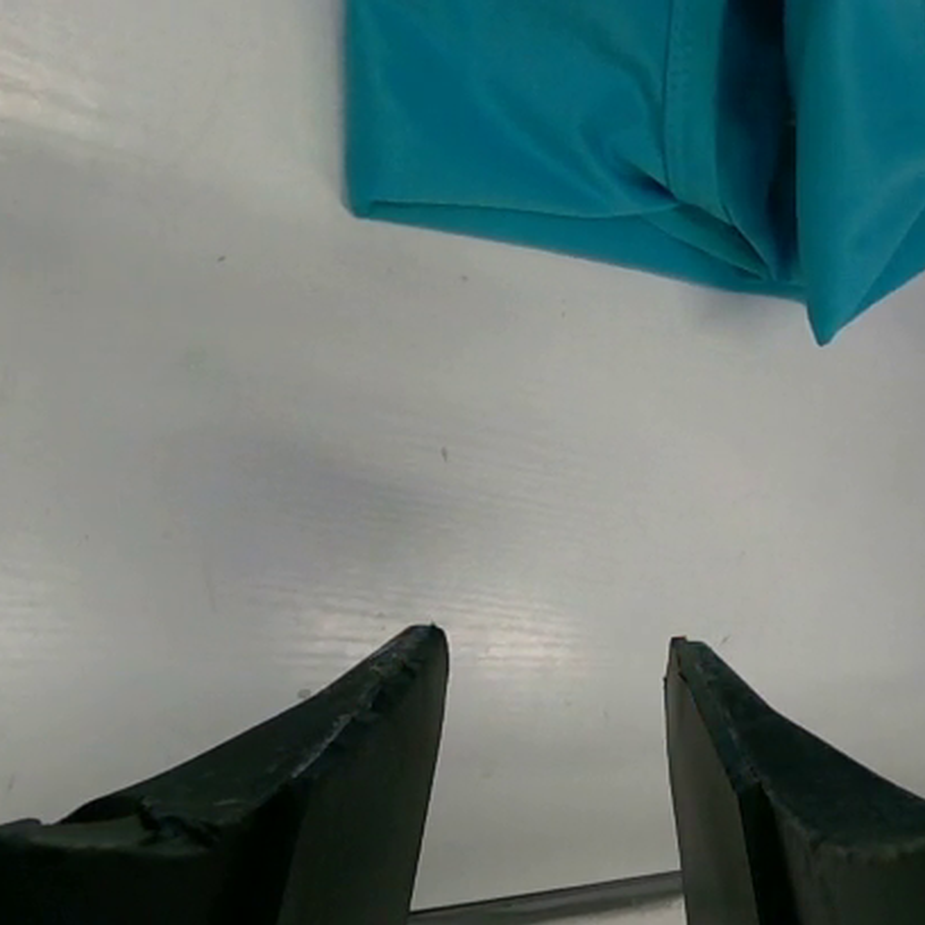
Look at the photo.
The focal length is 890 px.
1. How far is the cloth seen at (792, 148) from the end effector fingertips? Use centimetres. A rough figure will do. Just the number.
20
